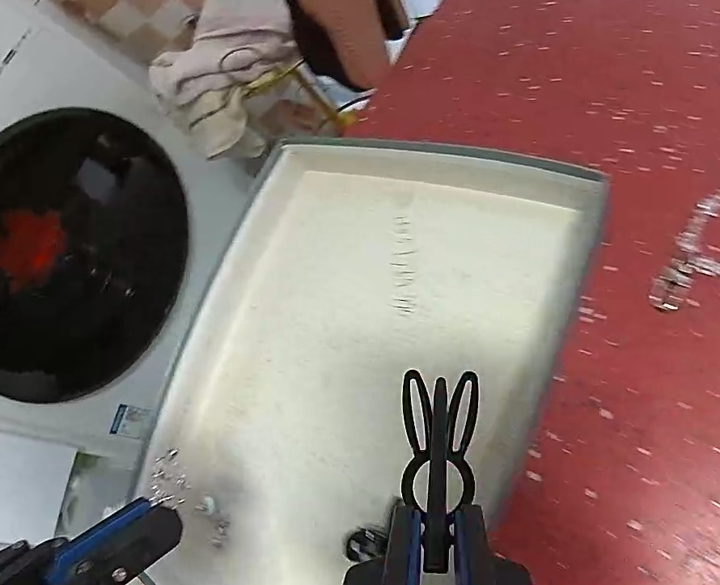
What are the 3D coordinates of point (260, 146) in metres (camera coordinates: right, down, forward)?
(-0.158, -0.232, 0.755)

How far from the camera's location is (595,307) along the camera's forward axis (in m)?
0.22

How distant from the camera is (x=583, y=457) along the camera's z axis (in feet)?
0.63

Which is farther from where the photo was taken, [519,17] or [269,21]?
[269,21]

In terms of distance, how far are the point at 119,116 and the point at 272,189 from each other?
0.57 m

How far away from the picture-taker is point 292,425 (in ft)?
0.88

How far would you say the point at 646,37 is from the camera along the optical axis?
267 millimetres

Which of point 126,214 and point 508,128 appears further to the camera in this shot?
point 126,214

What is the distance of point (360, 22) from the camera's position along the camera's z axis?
0.56 m

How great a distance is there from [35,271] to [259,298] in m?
0.57

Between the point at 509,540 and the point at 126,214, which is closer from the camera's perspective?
the point at 509,540

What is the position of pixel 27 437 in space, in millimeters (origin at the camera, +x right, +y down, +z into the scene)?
(-615, 218, 734)

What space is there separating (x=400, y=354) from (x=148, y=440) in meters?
0.17

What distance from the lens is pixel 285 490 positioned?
254mm

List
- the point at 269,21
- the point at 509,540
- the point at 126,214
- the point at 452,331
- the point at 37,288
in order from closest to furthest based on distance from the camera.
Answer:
the point at 509,540, the point at 452,331, the point at 269,21, the point at 37,288, the point at 126,214

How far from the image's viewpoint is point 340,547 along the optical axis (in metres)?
0.23

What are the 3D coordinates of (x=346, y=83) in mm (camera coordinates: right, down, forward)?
(-26, -285, 637)

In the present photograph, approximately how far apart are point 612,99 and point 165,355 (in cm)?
88.5

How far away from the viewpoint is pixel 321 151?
312 millimetres

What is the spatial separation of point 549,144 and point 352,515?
230mm

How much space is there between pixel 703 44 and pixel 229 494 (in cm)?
41.9

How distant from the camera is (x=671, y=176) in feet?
0.73

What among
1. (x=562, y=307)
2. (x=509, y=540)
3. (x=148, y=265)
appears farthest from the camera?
(x=148, y=265)
